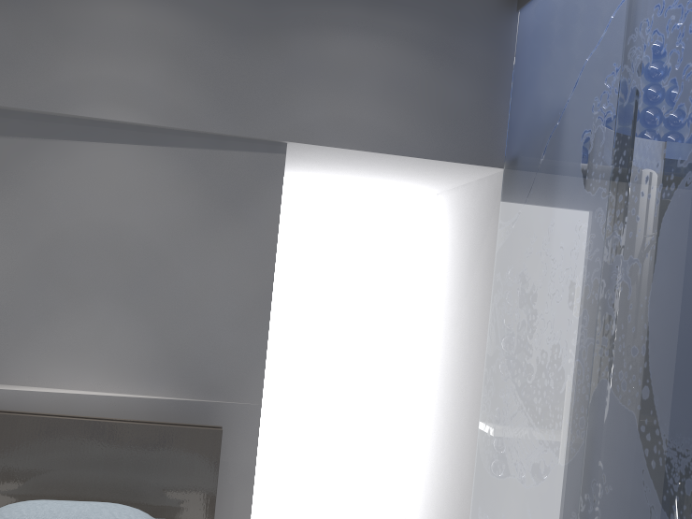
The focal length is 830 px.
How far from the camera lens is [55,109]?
3.26 meters

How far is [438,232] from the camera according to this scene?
460cm

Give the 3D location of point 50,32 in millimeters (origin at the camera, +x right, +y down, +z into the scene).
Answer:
(-1166, -898, 3266)

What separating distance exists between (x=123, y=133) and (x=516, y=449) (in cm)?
199

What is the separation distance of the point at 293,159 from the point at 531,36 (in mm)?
1189

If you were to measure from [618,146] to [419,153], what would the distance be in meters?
1.13

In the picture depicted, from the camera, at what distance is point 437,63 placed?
3587mm

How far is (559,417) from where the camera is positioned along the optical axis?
281 cm

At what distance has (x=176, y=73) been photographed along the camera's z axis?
336cm

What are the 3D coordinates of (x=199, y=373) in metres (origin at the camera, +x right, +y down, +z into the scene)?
(-0.61, 0.47, 3.40)

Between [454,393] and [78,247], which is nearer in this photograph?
[78,247]

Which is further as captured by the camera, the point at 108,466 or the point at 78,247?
the point at 78,247

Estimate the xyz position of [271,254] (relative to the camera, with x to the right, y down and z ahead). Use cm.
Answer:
(-31, -2, 346)

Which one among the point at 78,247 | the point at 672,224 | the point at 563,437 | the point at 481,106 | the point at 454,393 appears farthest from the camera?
the point at 454,393

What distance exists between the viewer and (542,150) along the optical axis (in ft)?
10.5

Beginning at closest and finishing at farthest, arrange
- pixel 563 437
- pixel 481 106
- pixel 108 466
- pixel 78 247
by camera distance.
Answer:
1. pixel 563 437
2. pixel 108 466
3. pixel 78 247
4. pixel 481 106

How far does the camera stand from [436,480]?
4.15 m

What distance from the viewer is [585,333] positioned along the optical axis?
106 inches

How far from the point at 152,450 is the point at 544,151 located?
1.88m

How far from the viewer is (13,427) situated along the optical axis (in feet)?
10.0

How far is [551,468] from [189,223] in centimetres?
170

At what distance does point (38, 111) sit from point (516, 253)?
1.99 meters

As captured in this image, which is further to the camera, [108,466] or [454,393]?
[454,393]
